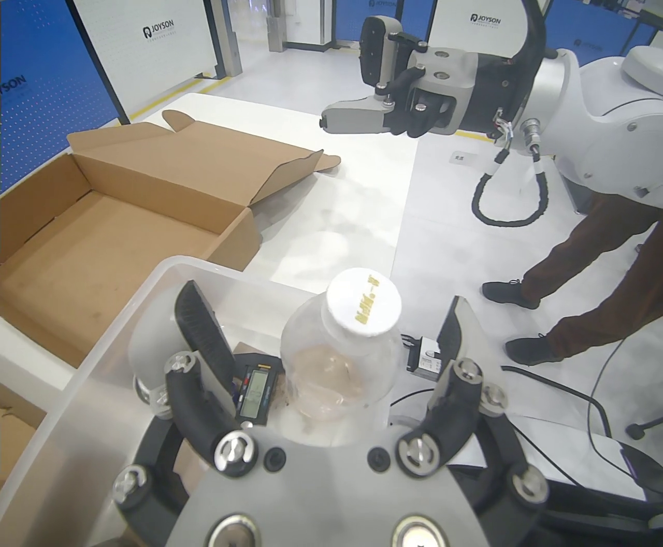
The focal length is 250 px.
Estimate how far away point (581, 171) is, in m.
0.184
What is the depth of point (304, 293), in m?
0.195
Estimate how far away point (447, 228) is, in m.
1.407
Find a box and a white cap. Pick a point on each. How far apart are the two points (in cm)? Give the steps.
Box: pixel (139, 194), depth: about 35.0 cm
White cap: pixel (364, 302), depth: about 9.2 cm
Gap in the image plane: about 32.0 cm
Depth gap = 35.0 - 9.2 = 25.8 cm
Total distance = sqrt(gap in the image plane^2 + depth gap^2) = sqrt(32.0^2 + 25.8^2) = 41.1 cm
